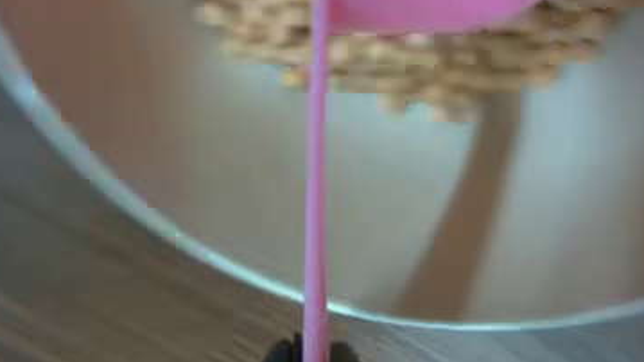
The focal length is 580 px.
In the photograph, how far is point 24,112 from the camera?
0.227 metres

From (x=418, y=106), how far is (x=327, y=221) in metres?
0.045

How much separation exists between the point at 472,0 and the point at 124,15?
0.238ft

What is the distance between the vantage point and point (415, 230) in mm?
135

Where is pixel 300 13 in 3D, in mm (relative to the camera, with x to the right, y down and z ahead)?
(-5, -40, 138)

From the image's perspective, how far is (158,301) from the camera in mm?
271

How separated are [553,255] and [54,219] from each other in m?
0.211

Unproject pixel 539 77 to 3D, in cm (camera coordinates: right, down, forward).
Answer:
(5.5, -2.6, 14.8)

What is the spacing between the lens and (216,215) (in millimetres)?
121

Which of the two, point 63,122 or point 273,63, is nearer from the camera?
point 63,122

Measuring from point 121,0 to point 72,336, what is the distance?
0.221 metres

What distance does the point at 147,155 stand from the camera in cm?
11.8

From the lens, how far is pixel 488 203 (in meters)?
0.139

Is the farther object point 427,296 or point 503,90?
point 503,90

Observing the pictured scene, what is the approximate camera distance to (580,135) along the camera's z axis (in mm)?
140

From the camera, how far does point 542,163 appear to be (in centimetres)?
14.1

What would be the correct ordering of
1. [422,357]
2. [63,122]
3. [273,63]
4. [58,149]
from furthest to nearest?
[422,357] > [58,149] > [273,63] > [63,122]

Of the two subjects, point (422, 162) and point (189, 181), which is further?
point (422, 162)

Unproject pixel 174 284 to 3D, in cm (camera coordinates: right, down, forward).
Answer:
(-6.7, 4.6, 26.5)

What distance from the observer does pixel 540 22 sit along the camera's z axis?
0.138m

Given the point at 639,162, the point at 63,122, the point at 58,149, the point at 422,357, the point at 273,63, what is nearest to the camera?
the point at 63,122

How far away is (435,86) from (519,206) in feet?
0.126

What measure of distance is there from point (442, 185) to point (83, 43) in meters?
0.088
